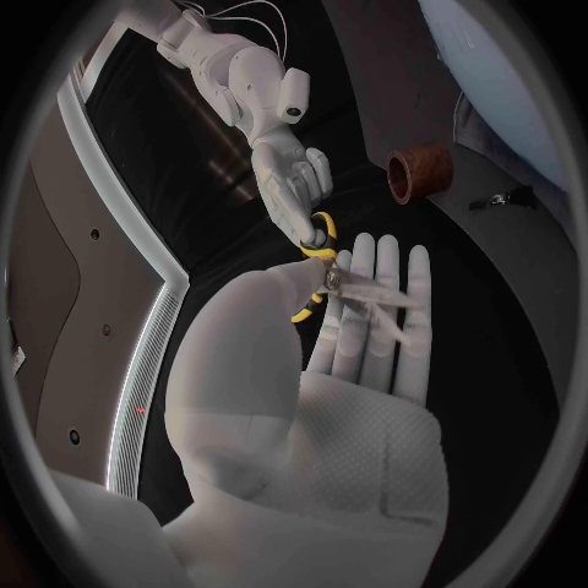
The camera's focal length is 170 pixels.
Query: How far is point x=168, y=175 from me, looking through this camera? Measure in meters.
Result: It's roughly 0.919 m from the lens.
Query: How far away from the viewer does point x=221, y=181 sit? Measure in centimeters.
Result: About 100.5 cm from the camera.
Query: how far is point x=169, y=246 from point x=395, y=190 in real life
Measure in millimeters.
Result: roughly 1742 mm
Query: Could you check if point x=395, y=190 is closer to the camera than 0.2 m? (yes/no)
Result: No.
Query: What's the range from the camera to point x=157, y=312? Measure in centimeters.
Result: It's 113.4 cm away.
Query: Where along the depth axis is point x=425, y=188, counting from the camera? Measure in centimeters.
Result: It's roughly 21.9 cm from the lens.
